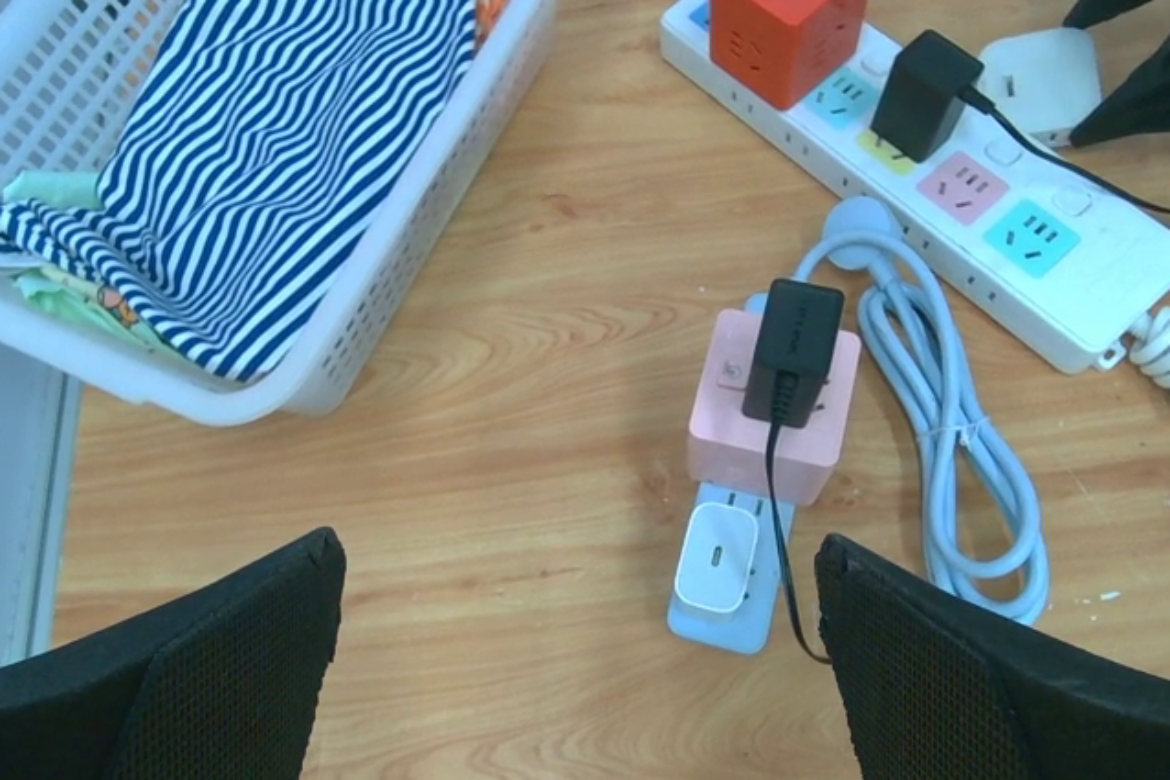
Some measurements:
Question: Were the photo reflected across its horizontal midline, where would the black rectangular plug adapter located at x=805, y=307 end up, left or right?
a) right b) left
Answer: a

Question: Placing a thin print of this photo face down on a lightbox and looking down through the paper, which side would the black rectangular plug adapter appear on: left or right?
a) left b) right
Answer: a

